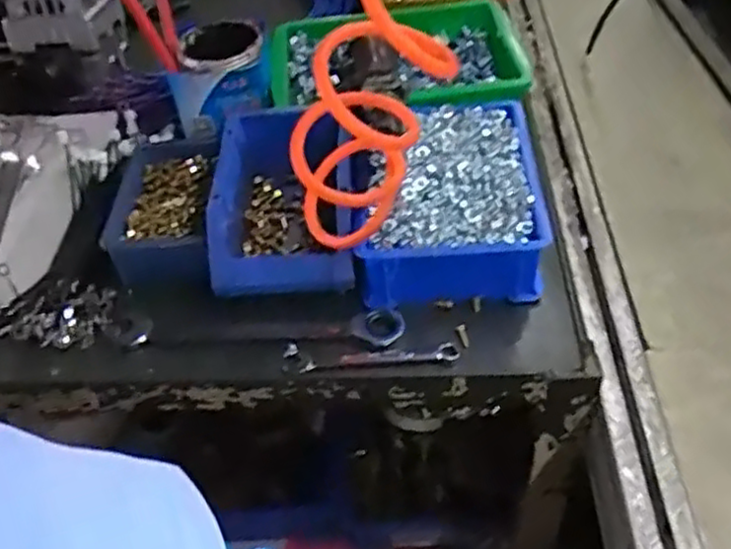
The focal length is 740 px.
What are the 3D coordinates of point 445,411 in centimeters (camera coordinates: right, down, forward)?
(6.1, 10.4, 56.3)

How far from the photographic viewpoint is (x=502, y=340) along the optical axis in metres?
0.559

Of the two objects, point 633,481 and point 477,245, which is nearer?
point 633,481

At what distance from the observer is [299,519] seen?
88.3cm

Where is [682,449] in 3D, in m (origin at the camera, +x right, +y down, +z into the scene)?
(0.215, 0.119, 0.501)

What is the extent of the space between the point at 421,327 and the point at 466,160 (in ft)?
0.470

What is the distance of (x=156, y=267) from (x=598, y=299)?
0.364 m

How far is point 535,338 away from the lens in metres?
0.558

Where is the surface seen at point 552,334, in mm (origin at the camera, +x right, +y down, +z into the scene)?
(141, 45, 554)

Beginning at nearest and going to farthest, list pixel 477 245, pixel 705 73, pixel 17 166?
pixel 477 245
pixel 17 166
pixel 705 73

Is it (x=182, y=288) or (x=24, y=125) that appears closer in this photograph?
(x=182, y=288)

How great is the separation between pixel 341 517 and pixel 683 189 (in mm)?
526

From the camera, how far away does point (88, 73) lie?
2.691 feet

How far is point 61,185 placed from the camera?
0.744 meters

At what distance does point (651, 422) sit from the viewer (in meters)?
0.518

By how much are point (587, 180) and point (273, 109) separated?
1.002ft

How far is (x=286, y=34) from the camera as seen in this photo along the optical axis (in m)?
0.754

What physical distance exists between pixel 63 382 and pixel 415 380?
0.269 m

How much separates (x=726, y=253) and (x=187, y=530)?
1.699ft

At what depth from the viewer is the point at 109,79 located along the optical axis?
82.1 centimetres

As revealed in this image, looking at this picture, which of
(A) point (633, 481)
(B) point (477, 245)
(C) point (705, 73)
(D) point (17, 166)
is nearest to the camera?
(A) point (633, 481)

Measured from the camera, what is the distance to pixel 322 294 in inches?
23.49

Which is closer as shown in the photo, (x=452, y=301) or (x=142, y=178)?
(x=452, y=301)
